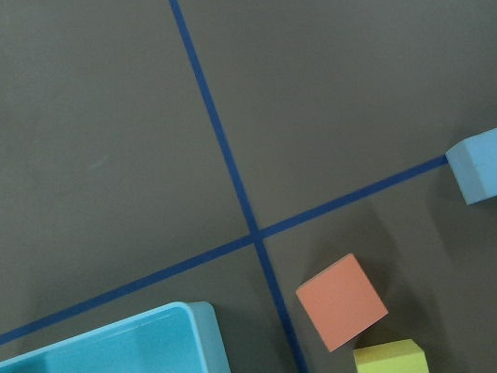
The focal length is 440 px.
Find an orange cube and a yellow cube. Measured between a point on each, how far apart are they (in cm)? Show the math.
Orange cube: pixel (341, 301), depth ≈ 39.7 cm
Yellow cube: pixel (402, 356), depth ≈ 38.7 cm
Difference across the image ≈ 7.0 cm
Depth difference = 39.7 − 38.7 = 1.0 cm
Straight-line distance = √(difference across the image² + depth difference²) = √(7.0² + 1.0²) = 7.1 cm
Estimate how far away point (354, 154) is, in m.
0.485
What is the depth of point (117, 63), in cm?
52.1
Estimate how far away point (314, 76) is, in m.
0.506
